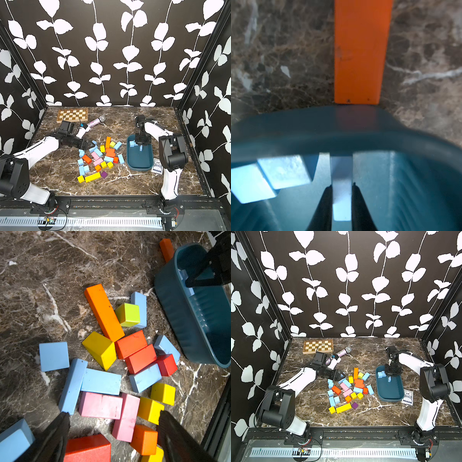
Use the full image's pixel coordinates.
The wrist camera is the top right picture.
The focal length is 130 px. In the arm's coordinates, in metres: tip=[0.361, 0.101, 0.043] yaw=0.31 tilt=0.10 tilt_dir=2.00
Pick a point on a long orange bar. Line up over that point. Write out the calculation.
Long orange bar: pixel (361, 50)
Spot straight below the gripper: (341, 192)
Error right in the image ≈ 0.011 m
Error up in the image ≈ 0.089 m
Image right, in the arm's axes = (cos(yaw), sin(yaw)) = (cos(0.31), sin(0.31)) = (0.952, 0.305)
Image up, in the arm's axes = (-sin(yaw), cos(yaw)) = (-0.305, 0.952)
Move = error right * image right + error up * image up = 0.011 * (0.952, 0.305) + 0.089 * (-0.305, 0.952) = (-0.017, 0.088) m
New position = tip + move = (0.361, 0.101) + (-0.017, 0.088) = (0.344, 0.189) m
Distance to move = sqrt((-0.017)^2 + 0.088^2) = 0.090 m
Lined up before the move (within 0.02 m)? 0.090 >= 0.02, so no
